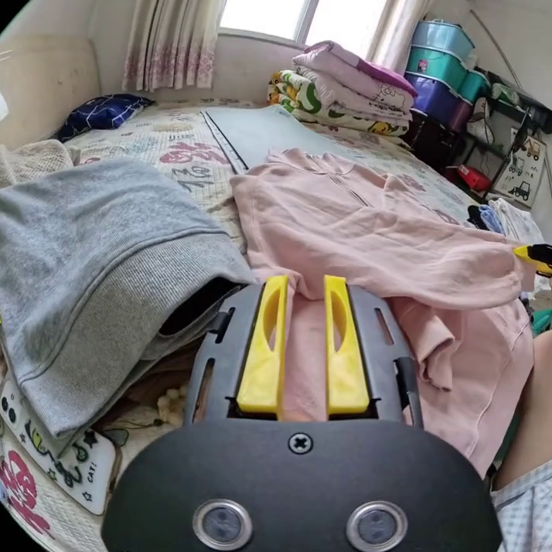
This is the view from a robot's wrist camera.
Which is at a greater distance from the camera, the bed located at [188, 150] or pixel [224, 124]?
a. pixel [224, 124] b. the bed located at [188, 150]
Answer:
a
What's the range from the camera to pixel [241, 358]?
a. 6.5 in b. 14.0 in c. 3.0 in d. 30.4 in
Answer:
c
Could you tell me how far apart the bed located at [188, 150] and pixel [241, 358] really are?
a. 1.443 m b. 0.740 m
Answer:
b
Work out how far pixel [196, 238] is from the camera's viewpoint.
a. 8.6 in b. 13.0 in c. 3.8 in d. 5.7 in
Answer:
a
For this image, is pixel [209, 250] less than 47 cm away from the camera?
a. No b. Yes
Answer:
b
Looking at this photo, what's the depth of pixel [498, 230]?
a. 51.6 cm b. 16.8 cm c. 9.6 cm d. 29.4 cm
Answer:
a
